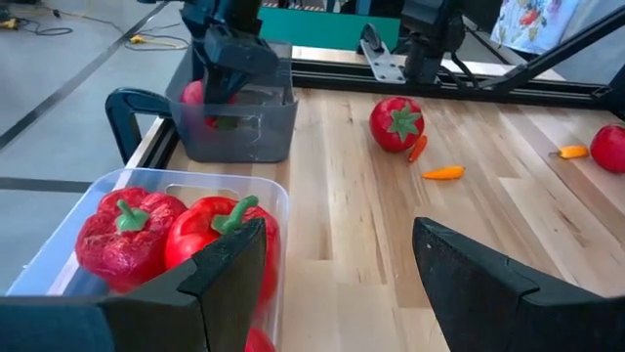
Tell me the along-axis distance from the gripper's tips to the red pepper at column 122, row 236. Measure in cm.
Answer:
8.0 centimeters.
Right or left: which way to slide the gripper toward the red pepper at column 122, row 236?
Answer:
Left.
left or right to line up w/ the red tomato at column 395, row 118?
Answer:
Right.
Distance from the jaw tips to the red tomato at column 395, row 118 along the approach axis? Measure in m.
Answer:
0.284 meters.
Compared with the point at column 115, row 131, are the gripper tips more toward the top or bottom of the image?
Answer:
Bottom.
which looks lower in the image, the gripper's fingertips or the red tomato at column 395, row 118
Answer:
The gripper's fingertips.
